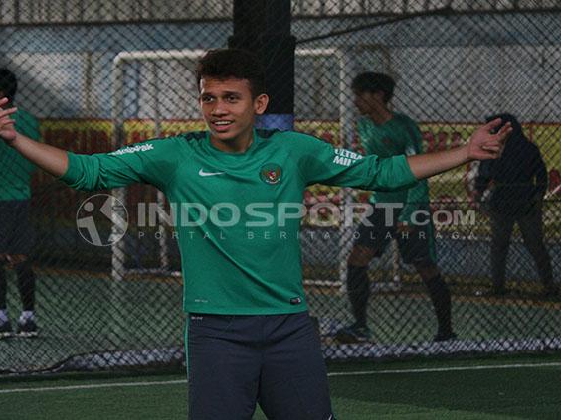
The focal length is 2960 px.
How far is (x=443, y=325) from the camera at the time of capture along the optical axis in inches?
773

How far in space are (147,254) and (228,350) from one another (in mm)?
17397

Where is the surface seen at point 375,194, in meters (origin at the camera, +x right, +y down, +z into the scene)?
(0.64, -0.11, 20.05)

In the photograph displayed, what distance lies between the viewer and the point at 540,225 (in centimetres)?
2229

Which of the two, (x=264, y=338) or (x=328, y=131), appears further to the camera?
(x=328, y=131)

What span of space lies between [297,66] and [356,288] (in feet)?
18.7

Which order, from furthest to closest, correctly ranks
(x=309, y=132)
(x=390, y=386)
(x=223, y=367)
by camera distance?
(x=309, y=132) → (x=390, y=386) → (x=223, y=367)

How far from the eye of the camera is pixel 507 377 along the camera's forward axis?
17581 millimetres

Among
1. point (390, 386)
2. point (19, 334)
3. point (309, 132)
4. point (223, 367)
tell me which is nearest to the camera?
point (223, 367)

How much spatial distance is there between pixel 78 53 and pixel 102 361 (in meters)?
10.8

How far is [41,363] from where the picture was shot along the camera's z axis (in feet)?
60.1

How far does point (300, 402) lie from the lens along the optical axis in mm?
9883

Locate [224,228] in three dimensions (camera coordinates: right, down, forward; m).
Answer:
(-0.19, 0.06, 10.06)

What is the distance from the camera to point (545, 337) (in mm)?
19957

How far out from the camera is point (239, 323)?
9976 millimetres

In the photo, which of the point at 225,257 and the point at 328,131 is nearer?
the point at 225,257

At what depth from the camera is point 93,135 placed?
95.5ft

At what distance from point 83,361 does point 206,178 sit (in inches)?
309

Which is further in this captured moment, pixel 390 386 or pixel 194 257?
pixel 390 386

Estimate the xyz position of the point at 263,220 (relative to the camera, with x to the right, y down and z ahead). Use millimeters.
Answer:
(-59, 37, 10078)

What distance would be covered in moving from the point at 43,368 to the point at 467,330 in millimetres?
4711

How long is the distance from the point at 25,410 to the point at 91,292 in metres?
9.47

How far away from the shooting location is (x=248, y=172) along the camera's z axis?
400 inches
